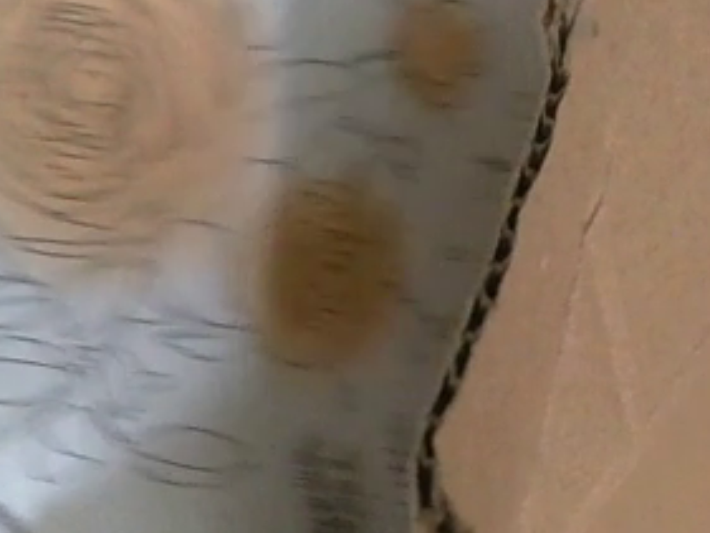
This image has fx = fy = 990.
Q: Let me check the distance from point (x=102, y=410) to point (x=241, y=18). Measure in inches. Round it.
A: 2 inches
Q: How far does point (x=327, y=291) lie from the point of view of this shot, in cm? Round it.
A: 14 centimetres
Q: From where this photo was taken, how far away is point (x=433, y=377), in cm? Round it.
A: 16 centimetres
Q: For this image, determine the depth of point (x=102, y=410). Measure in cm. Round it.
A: 12 centimetres
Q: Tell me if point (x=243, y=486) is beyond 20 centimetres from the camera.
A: no
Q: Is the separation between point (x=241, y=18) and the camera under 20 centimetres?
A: yes
